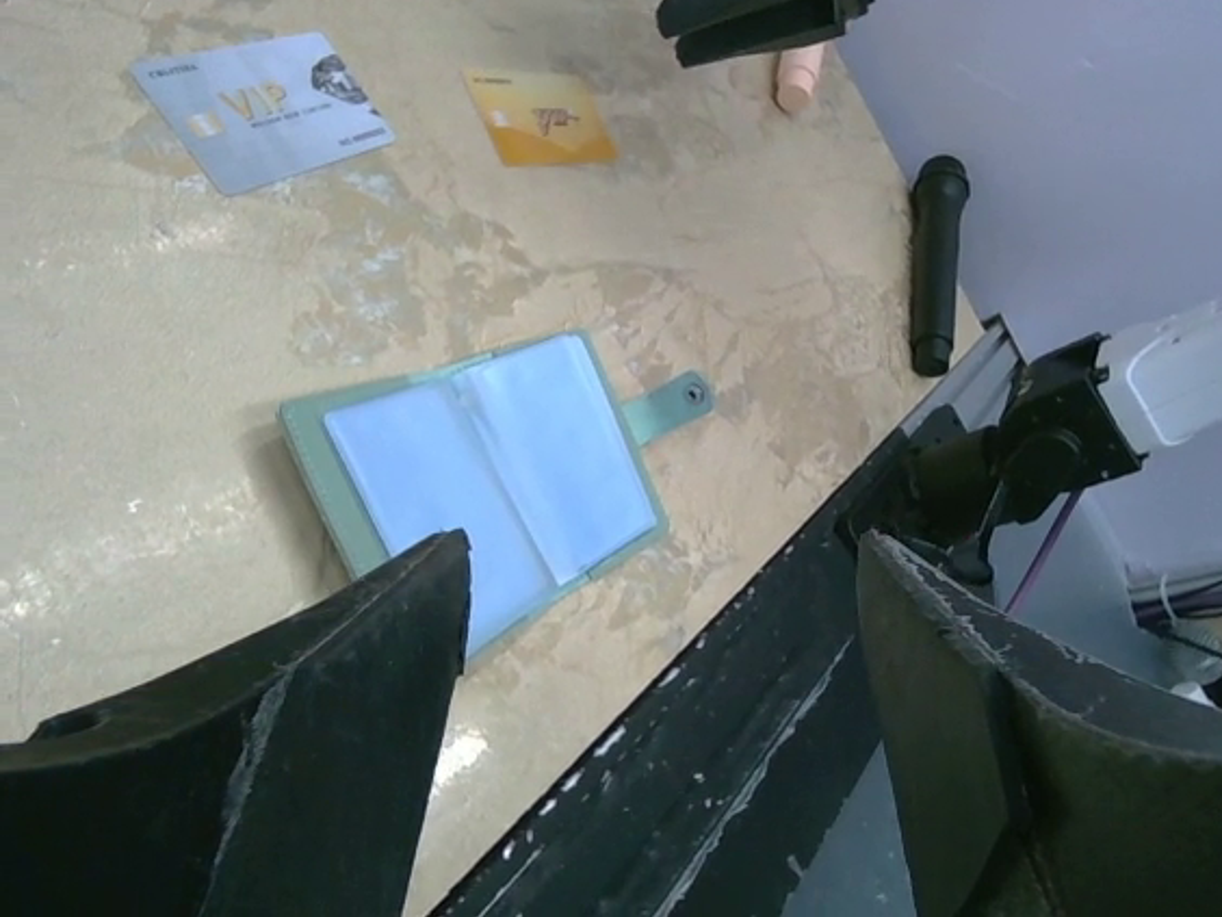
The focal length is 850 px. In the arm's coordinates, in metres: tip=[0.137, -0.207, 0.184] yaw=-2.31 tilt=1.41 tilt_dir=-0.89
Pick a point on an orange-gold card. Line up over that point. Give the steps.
Orange-gold card: pixel (542, 118)
Where the gripper would land: (291, 690)
Gap right in the picture ≈ 0.058 m
Gap up in the picture ≈ 0.294 m
Picture right, in the arm's axes = (cos(yaw), sin(yaw)) = (cos(-2.31), sin(-2.31)) = (-0.674, -0.739)
Picture up, in the arm's axes = (-sin(yaw), cos(yaw)) = (0.739, -0.674)
Move = gap right × picture right + gap up × picture up = 0.058 × (-0.674, -0.739) + 0.294 × (0.739, -0.674) = (0.178, -0.241) m
New position = tip + move = (0.137, -0.207) + (0.178, -0.241) = (0.315, -0.448) m
Distance to move = √(0.178² + (-0.241)²) = 0.300 m
Lined up to begin with (within 0.02 m)? 0.300 ≥ 0.02, so no
